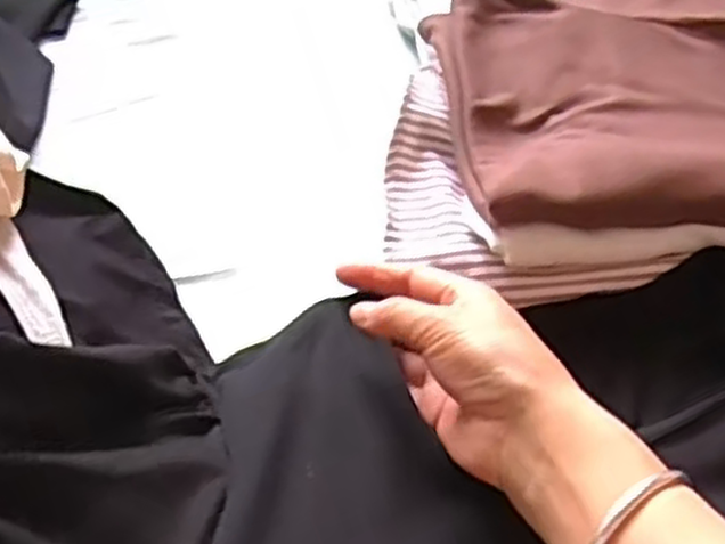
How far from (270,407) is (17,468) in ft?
0.383

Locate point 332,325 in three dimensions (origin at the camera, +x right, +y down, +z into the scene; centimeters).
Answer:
(-1.4, 2.6, 45.2)

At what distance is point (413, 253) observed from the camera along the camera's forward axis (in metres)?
0.491

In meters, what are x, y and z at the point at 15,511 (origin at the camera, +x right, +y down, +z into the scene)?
(-0.115, 0.080, 0.317)

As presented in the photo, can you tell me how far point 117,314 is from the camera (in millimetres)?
450

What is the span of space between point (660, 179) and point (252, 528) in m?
0.284

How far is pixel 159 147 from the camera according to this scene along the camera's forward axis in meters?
0.618

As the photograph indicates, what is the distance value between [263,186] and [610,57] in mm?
244

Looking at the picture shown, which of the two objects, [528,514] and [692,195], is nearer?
[528,514]

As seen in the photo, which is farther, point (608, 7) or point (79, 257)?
point (608, 7)

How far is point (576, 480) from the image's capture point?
34.1 centimetres

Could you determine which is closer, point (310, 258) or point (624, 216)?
point (624, 216)

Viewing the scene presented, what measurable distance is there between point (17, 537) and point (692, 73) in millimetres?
470

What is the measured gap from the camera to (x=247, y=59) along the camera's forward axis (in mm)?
703

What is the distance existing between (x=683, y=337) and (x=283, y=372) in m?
0.219

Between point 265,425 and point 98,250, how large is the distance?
0.144 m

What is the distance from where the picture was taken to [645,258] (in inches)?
19.17

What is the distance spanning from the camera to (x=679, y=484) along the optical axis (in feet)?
1.089

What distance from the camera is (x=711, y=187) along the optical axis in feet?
1.603

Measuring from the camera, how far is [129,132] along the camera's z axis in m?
0.625

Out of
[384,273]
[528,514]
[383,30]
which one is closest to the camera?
[528,514]

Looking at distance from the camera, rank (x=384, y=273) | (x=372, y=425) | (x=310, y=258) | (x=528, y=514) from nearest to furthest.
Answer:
1. (x=528, y=514)
2. (x=372, y=425)
3. (x=384, y=273)
4. (x=310, y=258)

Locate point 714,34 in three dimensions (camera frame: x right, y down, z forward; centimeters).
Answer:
(24.4, -16.4, 59.0)
